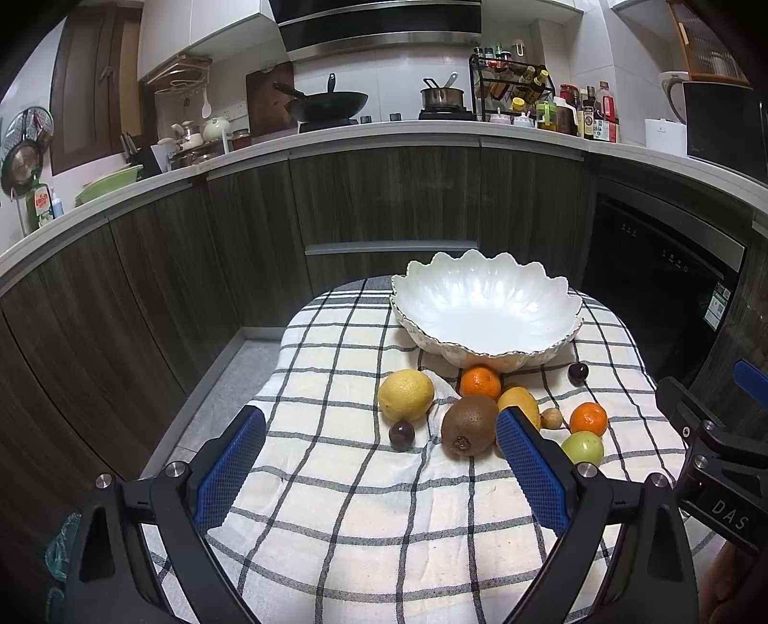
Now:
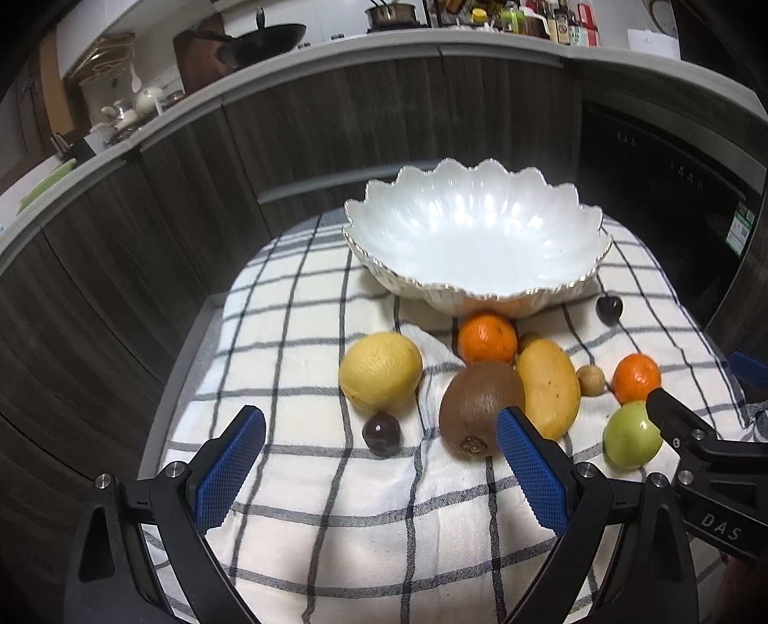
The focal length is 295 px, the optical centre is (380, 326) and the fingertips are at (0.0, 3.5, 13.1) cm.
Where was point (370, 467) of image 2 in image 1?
[390, 457]
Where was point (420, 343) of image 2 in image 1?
[434, 382]
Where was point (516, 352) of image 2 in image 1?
[499, 394]
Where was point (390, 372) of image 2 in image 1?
[414, 392]
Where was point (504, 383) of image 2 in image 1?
[488, 408]
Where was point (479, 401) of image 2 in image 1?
[468, 413]
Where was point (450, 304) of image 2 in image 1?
[457, 358]
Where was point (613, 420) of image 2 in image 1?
[564, 443]
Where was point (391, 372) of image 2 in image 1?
[415, 392]
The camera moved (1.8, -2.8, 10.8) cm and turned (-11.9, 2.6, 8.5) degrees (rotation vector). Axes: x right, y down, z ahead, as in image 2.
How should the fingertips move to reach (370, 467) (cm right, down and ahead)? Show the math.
Same point in image 1: (390, 457)
Lens distortion: small
With the camera's turn undone = (390, 457) rotated by (11.9, -2.6, -8.5) degrees = (390, 387)
Disparity in y = 387 - 467 = -80 px
Pixels from centre = 387 - 326 = 61 px
Depth = (focal length · move down - pixels from centre · move ahead) / disparity = (295 · (-2.8) - 61 · 10.8) / (-80) = (-826 - 658.8) / (-80) = -1484.8 / (-80) = 18.6 cm
Right of the camera ≈ -0.6 cm
Down from the camera ≈ 9.7 cm
From the fingertips = (right, down, depth) - fingertips = (-0.6, 9.7, 18.6) - (0.0, 3.5, 13.1) = (-0.6, 6.2, 5.5) cm
Between the fingers? no
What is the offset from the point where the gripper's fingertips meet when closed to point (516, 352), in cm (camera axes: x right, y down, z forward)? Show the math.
Same point in image 1: (499, 394)
Lens distortion: too large to triangulate
Depth ≈ 21.1 cm
Right of the camera ≈ 10.5 cm
Down from the camera ≈ 2.0 cm
From the fingertips = (right, down, depth) - fingertips = (10.5, 2.0, 21.1) - (0.0, 3.5, 13.1) = (10.5, -1.5, 8.0) cm
Between the fingers? no
